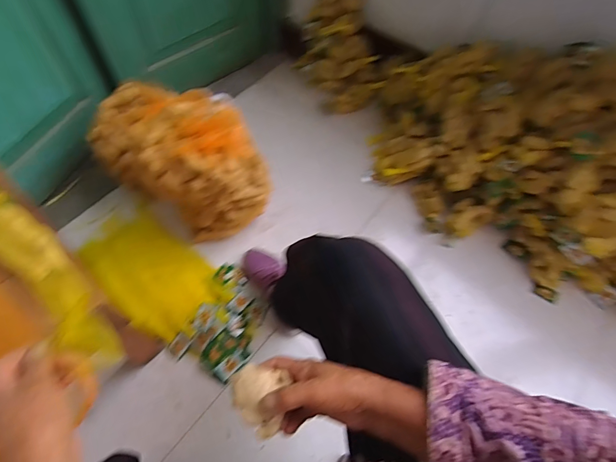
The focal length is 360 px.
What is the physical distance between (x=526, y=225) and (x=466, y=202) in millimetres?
166

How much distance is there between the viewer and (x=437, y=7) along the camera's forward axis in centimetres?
124.0

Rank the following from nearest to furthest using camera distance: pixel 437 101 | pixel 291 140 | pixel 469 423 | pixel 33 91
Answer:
pixel 469 423 → pixel 33 91 → pixel 437 101 → pixel 291 140

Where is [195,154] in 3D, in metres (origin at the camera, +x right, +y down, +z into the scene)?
(-0.225, -0.153, 0.715)

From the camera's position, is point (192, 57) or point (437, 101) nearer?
point (437, 101)

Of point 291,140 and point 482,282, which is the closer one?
point 482,282

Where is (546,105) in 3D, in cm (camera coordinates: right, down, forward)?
(63.9, -33.8, 102.1)

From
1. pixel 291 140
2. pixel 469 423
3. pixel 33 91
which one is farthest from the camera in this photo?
pixel 291 140

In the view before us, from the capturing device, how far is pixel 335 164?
1201 mm

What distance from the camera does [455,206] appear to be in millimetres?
1067

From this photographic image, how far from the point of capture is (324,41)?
4.433 feet

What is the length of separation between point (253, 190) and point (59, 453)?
64.5cm

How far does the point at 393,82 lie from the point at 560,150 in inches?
20.88

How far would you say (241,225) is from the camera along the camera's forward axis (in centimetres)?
94.0

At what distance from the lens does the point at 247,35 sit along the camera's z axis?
1416 mm

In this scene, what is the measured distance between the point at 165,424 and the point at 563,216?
1.06 metres

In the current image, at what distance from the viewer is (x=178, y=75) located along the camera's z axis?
4.522 feet

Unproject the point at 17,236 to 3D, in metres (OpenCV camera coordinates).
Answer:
(-0.384, 0.007, 0.458)

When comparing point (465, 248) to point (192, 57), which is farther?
point (192, 57)

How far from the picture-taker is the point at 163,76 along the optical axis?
133.6cm

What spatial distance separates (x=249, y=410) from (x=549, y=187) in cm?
95.5

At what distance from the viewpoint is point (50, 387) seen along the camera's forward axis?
1.046 ft

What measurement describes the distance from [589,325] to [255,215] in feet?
2.99
